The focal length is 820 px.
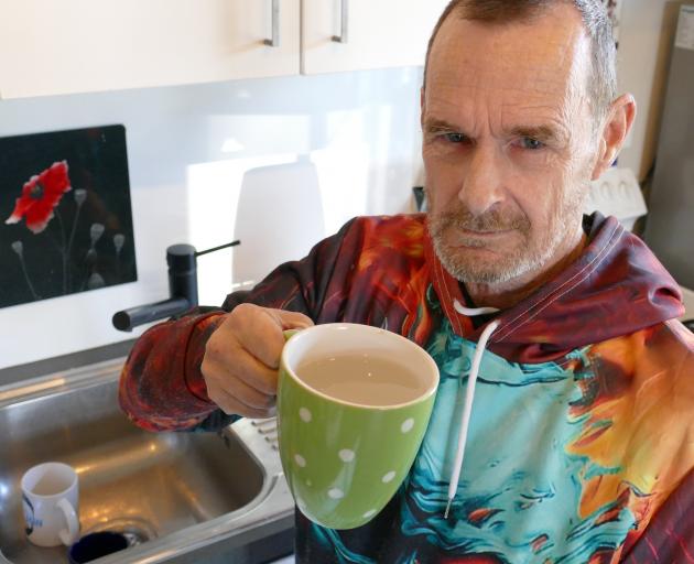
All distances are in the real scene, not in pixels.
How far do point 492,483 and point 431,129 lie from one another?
375mm

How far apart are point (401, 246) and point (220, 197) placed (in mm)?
657

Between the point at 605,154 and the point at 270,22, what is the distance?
0.51m

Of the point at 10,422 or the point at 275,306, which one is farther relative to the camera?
the point at 10,422

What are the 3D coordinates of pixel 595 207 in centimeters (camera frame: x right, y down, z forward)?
(60, -18, 200)

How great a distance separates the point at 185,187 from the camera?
1.54 meters

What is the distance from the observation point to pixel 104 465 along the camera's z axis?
1564mm

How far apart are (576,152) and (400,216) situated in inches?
11.2

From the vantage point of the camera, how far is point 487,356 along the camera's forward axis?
88 cm

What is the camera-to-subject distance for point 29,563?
4.33 feet

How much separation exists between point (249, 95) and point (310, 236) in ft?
1.08

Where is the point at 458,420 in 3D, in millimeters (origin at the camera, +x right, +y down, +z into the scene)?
(121, 150, 895)

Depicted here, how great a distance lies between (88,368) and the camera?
1.52m

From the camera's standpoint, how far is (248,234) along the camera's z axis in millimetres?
1650

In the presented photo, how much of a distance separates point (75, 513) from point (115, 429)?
282 mm

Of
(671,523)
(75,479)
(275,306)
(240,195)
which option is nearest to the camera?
(671,523)

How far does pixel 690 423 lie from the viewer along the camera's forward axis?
0.79 m

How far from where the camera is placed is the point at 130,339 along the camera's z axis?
5.27ft

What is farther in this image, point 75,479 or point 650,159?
point 650,159

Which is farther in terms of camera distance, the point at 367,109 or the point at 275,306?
the point at 367,109

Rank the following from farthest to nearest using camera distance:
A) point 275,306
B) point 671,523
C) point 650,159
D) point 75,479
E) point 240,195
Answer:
point 650,159, point 240,195, point 75,479, point 275,306, point 671,523

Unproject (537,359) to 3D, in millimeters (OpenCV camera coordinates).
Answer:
(199, 81, 864)

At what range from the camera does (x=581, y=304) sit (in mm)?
849
